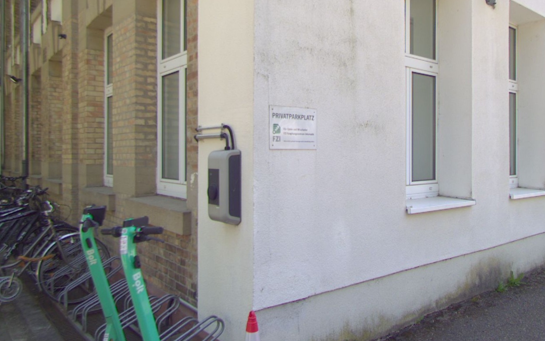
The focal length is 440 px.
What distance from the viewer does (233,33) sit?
3.00 metres

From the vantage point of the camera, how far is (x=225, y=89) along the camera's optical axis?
3.11 m

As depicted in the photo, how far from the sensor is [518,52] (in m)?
5.86

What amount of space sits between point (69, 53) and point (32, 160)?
467cm

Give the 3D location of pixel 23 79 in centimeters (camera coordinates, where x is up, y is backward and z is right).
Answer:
(211, -1086, -597)

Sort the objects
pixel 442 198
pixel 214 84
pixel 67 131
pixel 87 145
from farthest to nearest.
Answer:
pixel 67 131 > pixel 87 145 > pixel 442 198 > pixel 214 84

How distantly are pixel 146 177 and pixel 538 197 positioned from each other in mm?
4867

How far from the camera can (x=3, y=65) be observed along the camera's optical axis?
14872mm

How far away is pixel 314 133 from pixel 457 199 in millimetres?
1912

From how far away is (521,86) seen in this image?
590cm

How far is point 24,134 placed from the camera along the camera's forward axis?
10797 millimetres

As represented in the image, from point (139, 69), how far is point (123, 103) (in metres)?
0.51

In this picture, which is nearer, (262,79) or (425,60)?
(262,79)

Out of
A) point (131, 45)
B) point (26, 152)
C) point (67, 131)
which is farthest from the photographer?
point (26, 152)

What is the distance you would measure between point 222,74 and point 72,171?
15.7 feet

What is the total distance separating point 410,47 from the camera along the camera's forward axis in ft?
14.5

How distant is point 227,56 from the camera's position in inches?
121

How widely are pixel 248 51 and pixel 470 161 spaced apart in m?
2.85

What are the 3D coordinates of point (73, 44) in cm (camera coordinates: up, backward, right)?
(189, -693, -308)

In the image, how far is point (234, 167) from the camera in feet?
9.42

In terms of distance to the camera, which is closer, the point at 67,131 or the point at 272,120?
the point at 272,120

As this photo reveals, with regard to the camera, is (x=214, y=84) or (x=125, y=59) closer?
(x=214, y=84)

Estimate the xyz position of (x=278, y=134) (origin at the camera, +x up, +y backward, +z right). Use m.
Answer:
(0.23, -2.94, 0.05)
